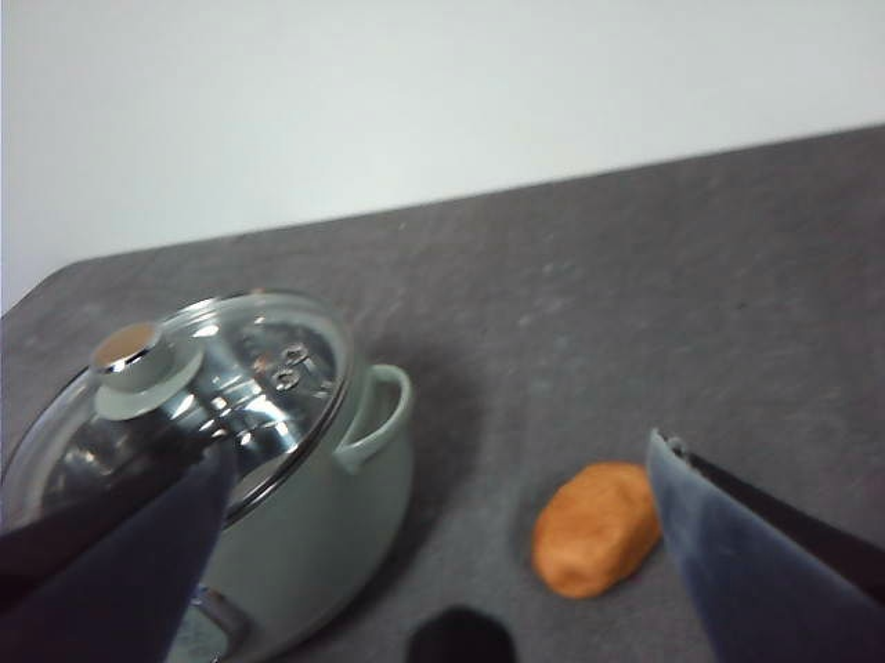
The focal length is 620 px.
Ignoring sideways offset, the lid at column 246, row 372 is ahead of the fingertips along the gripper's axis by 12.5 in.
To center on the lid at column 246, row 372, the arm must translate left.
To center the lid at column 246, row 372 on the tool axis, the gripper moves 6.2 in left and 5.1 in down.
